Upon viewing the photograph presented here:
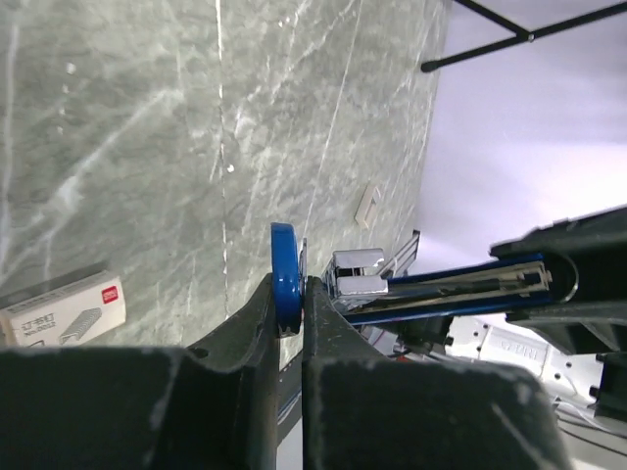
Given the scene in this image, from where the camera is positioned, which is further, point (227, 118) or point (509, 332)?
point (509, 332)

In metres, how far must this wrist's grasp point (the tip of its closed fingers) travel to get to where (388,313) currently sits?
0.056

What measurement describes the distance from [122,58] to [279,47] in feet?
0.467

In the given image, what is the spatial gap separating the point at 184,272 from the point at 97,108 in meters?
0.126

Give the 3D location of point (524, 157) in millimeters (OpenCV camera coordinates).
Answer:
(412, -156, 738)

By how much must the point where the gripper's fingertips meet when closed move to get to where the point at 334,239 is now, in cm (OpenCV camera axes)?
(3.5, -1.5, 34.5)

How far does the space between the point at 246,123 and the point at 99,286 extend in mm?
160

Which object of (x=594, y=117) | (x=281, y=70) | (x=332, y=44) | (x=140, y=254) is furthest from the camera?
(x=594, y=117)

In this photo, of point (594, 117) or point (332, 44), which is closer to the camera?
point (332, 44)

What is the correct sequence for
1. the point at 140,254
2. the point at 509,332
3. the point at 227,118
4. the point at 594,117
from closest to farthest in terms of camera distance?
the point at 140,254, the point at 227,118, the point at 509,332, the point at 594,117

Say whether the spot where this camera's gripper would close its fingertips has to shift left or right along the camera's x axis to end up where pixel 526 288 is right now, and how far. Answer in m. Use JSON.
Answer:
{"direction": "right", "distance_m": 0.105}

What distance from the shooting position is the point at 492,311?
0.180 m

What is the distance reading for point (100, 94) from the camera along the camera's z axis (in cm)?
19.4

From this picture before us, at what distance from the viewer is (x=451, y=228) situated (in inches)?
33.84

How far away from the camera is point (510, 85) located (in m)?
0.710

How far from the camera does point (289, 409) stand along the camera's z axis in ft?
0.164

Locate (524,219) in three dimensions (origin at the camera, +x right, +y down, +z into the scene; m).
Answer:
(0.433, -0.036, 0.777)

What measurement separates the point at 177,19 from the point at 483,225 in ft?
2.477

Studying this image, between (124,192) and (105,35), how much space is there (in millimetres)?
81

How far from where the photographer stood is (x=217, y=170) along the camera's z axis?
11.08 inches

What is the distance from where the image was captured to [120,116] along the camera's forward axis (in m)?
0.207

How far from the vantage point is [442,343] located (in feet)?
1.875

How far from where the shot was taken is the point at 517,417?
0.101ft

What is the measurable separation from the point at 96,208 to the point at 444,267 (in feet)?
2.687

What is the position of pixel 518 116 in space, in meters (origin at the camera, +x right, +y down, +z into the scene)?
(0.391, -0.230, 0.720)

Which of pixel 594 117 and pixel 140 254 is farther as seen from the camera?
pixel 594 117

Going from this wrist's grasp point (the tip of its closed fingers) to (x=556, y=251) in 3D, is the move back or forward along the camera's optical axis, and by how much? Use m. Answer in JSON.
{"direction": "forward", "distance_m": 0.032}
